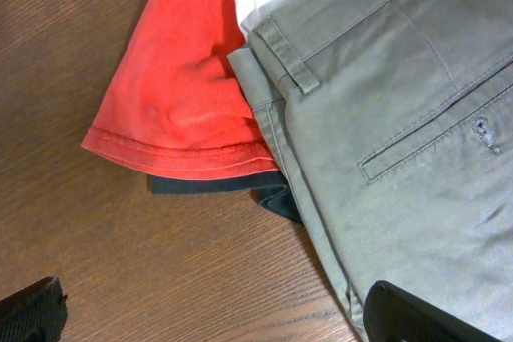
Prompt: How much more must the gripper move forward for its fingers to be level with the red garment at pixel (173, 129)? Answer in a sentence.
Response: The approach-axis offset between the TCP and the red garment at pixel (173, 129) is 140 mm.

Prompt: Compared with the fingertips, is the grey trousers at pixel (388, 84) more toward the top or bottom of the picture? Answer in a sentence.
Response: The grey trousers at pixel (388, 84) is nearer the top of the picture than the fingertips.

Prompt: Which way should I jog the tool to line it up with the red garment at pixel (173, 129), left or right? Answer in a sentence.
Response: To reach the red garment at pixel (173, 129), the hand has to go left.

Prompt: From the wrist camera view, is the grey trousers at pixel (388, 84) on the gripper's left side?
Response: nope

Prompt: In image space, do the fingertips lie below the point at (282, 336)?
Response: Nope.

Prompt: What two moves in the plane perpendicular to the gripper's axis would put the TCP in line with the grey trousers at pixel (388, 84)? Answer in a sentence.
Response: It's 100 mm right and 44 mm up in the gripper's frame.

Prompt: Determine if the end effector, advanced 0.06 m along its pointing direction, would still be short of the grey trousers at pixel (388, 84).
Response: yep

